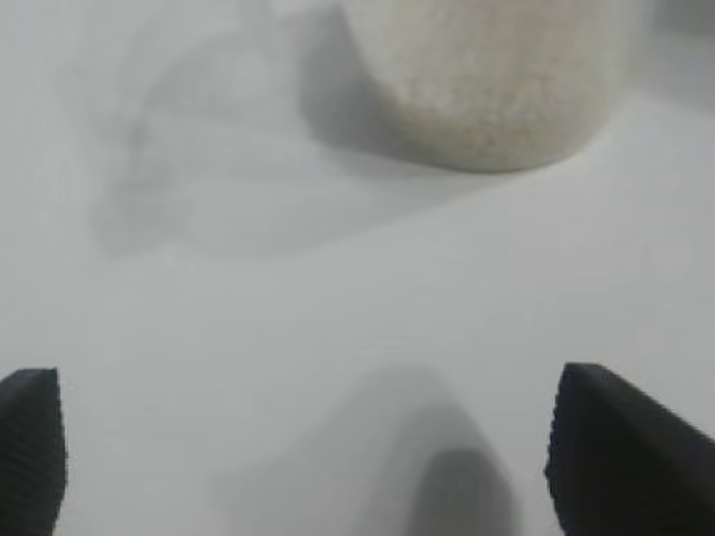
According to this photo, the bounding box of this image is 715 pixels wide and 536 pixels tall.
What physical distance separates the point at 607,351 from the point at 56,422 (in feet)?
0.315

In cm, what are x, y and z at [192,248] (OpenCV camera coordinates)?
(-3.6, -0.4, 17.7)

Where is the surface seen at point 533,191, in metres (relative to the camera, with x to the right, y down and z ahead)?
(0.037, -0.016, 0.173)

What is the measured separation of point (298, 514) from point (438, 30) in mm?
87

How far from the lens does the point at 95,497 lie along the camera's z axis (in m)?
0.151

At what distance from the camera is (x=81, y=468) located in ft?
0.502

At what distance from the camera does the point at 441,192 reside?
0.580ft

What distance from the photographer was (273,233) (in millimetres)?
176

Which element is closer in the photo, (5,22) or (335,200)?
(335,200)

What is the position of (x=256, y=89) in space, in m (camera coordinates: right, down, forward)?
(-0.025, -0.045, 0.202)

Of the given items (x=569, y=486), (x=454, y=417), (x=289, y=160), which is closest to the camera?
(x=569, y=486)

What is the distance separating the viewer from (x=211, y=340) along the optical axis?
6.45 inches

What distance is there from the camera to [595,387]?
112 mm

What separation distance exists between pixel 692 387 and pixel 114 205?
0.125 m

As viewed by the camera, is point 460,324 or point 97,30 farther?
point 97,30

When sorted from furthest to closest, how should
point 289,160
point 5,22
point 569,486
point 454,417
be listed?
point 5,22, point 289,160, point 454,417, point 569,486

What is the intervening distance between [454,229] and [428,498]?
0.182 ft

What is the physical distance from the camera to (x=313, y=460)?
0.149m

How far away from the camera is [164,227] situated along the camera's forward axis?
0.181 m

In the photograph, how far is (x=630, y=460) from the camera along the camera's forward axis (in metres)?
0.101

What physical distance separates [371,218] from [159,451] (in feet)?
0.211

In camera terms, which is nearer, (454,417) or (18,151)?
(454,417)

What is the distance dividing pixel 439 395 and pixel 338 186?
0.055 m
